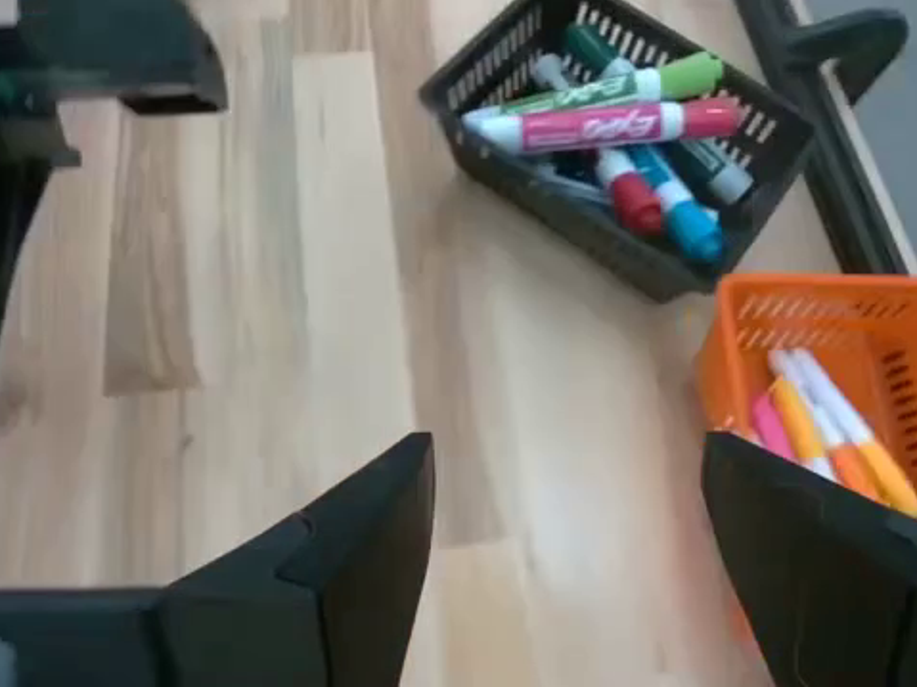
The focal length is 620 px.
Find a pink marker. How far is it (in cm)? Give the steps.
Position in the image: (556, 131)
Opposite edges: (484, 137), (740, 116)
Size in the image = √((740 − 484)² + (137 − 116)²) = 257 px
Physical size ≈ 11.6 cm
Distance = focal length × physical size / size in the image = 620 × 11.6 / 257 = 28.0 cm
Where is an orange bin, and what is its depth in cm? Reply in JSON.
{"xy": [893, 330], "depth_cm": 28.2}
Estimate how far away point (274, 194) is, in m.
0.31
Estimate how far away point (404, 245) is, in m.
0.30
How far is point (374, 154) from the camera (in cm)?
32.1
